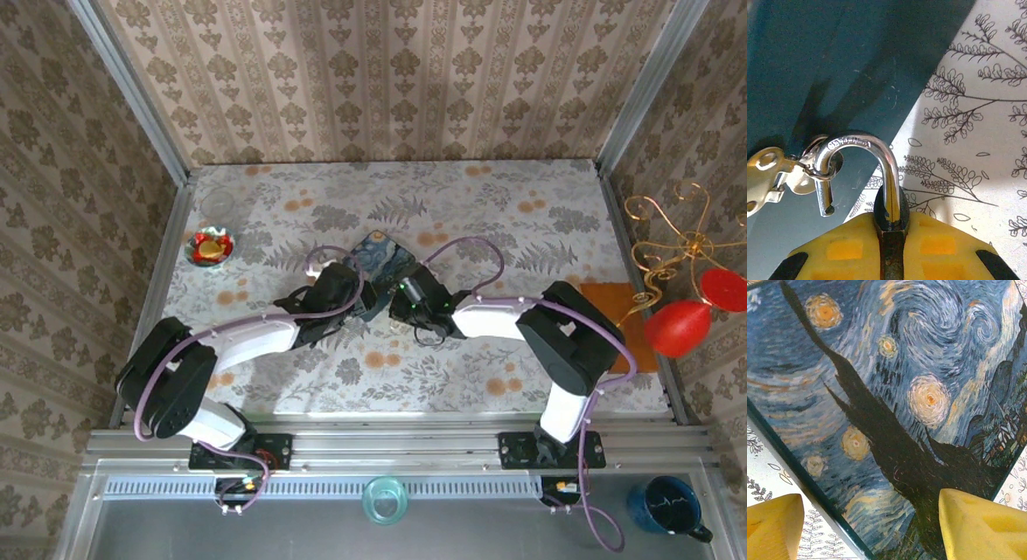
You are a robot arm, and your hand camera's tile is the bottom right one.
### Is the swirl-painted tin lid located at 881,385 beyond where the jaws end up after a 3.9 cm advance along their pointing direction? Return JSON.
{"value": false}

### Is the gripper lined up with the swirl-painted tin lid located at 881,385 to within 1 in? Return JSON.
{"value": false}

